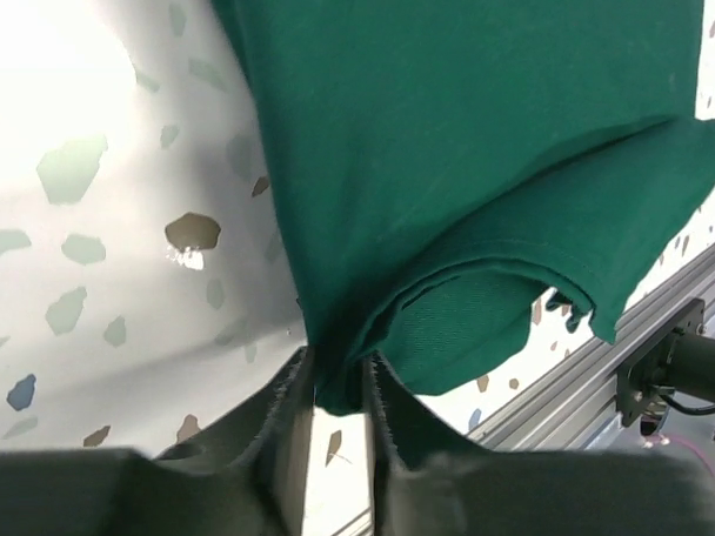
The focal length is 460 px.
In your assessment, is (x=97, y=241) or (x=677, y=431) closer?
(x=97, y=241)

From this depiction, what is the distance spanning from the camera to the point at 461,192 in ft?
0.563

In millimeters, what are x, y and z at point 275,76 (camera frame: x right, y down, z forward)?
(-25, -57, 138)

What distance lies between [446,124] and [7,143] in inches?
5.35

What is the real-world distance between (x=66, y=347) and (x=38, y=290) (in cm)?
2.0

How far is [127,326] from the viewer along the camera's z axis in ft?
0.506

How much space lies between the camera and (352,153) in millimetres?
151

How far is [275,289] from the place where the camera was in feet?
0.612

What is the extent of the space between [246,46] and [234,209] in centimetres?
5.6

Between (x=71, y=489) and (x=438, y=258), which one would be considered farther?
(x=438, y=258)

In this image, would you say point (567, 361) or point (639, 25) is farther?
point (567, 361)

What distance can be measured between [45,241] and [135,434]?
7.3 cm

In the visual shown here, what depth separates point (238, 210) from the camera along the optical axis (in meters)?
0.171

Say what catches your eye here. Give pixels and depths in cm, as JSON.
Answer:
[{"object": "fabric", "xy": [452, 165], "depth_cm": 16.9}]

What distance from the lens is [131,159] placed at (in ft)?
0.479

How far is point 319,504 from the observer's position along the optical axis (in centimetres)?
22.2

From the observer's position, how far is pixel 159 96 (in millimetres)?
148

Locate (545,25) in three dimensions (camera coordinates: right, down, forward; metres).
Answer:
(0.079, -0.102, 0.191)
